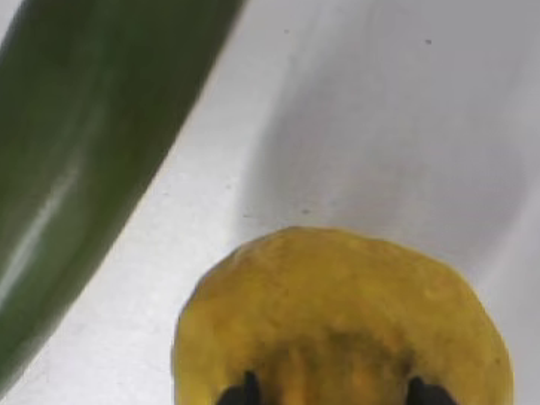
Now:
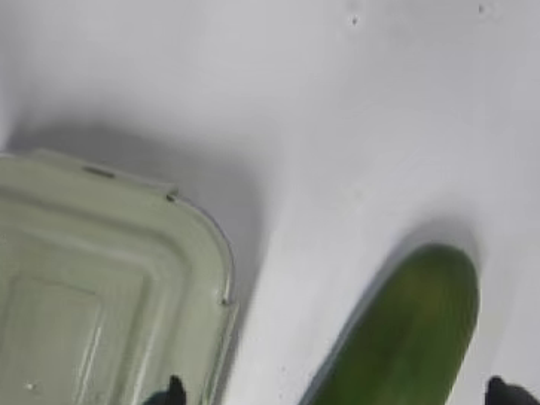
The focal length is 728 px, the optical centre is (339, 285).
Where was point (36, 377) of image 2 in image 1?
out of view
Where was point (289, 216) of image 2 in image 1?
out of view
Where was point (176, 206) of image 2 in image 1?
out of view
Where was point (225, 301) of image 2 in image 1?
out of view
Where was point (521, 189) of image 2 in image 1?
out of view
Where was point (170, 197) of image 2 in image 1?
out of view
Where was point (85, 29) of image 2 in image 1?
out of view
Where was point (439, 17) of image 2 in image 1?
out of view
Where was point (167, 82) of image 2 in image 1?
out of view
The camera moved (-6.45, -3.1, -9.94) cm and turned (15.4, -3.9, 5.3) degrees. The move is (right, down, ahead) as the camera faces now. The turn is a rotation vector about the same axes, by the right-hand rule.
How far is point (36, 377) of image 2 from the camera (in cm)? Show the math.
In image 1: out of view, so can't triangulate
Depth by eye ~ 24.0 cm
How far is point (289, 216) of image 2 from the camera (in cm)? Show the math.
In image 1: out of view, so can't triangulate
Depth by eye ~ 29.3 cm
